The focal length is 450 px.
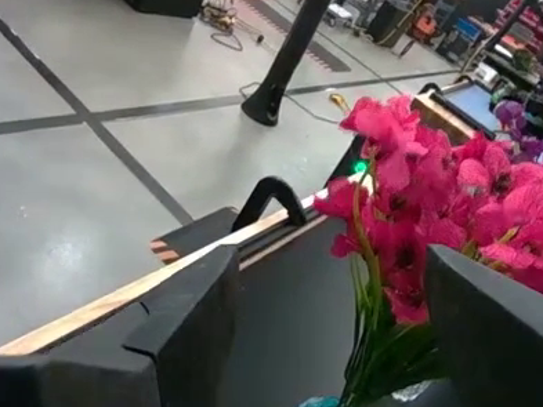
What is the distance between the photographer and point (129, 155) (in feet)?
6.625

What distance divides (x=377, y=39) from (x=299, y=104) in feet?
9.342

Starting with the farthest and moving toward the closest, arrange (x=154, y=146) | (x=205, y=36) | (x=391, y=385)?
(x=205, y=36), (x=154, y=146), (x=391, y=385)

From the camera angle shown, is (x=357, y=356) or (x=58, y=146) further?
(x=58, y=146)

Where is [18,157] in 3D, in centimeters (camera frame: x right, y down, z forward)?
(-95.5, -17.4, 173.7)

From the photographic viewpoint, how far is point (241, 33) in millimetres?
3748

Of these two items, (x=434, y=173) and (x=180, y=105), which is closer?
(x=434, y=173)

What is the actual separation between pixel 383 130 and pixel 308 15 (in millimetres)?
2509

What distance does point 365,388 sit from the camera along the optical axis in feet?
0.863

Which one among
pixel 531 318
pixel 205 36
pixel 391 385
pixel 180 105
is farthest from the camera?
pixel 205 36

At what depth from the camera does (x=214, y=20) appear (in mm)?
3708

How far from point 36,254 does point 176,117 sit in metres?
1.150

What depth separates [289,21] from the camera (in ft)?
15.226

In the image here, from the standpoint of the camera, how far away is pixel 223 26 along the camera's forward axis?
369.4 cm

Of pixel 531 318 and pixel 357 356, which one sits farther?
pixel 357 356

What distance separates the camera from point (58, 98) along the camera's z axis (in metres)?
2.102

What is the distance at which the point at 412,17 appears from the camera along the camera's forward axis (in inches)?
206.03

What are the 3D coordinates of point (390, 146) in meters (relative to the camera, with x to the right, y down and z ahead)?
(0.051, -0.024, 0.187)

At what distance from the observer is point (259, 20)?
13.897 ft

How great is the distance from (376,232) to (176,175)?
6.303ft

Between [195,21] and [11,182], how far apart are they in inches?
92.99

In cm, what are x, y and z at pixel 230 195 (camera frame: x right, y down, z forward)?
(-19.1, -4.1, 212.5)

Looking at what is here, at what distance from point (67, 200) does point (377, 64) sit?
161.11 inches
